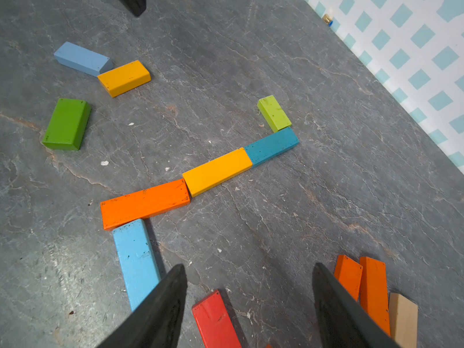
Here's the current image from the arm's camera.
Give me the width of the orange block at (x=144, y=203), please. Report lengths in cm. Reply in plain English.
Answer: My estimate is 3.1 centimetres.
